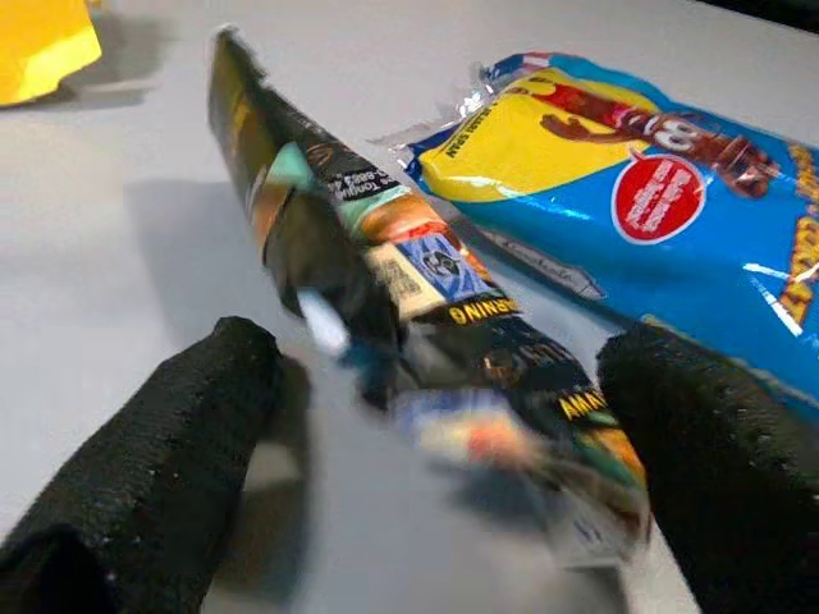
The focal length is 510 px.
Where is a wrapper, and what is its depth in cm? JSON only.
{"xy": [397, 320], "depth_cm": 8.5}
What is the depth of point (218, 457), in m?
0.07
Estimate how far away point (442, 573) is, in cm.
8.5
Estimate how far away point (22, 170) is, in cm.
13.5
